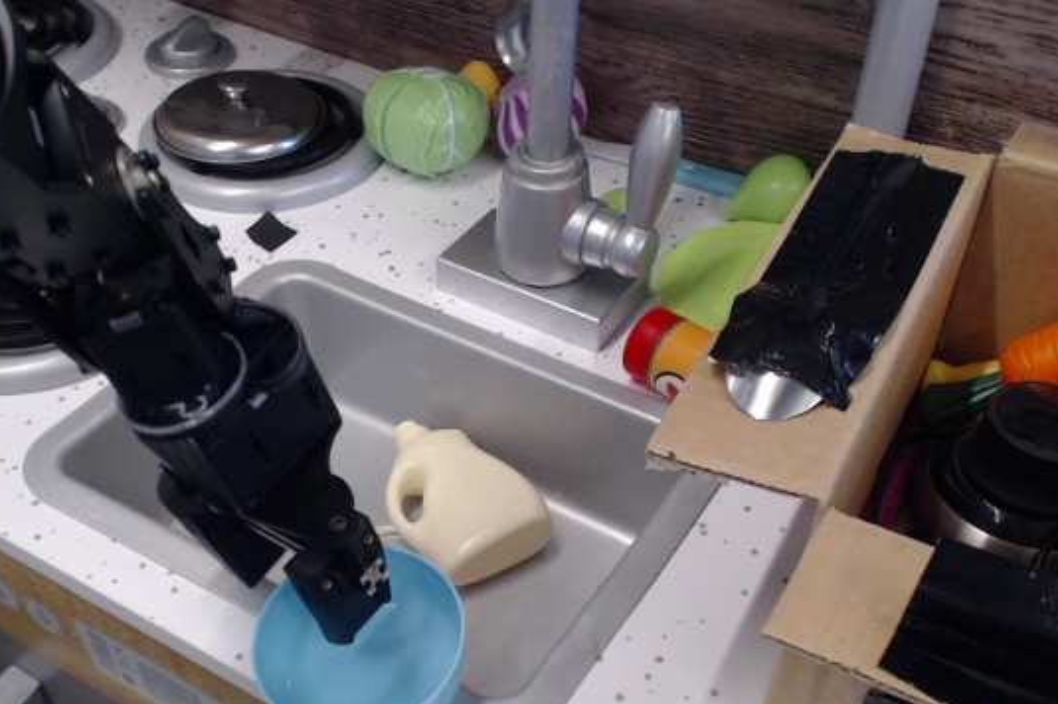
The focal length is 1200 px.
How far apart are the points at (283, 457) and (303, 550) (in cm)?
3.0
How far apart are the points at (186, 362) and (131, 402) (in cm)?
2.1
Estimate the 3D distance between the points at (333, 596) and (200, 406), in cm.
7.8
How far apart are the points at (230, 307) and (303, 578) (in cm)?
8.7
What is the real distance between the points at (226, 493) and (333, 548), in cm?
3.7
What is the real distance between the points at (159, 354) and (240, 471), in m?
0.05
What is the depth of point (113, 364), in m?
0.33
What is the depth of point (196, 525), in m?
0.41
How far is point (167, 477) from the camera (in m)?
0.41
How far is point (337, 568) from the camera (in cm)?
37.9
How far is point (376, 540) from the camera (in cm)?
39.1
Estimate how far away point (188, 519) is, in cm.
41.2
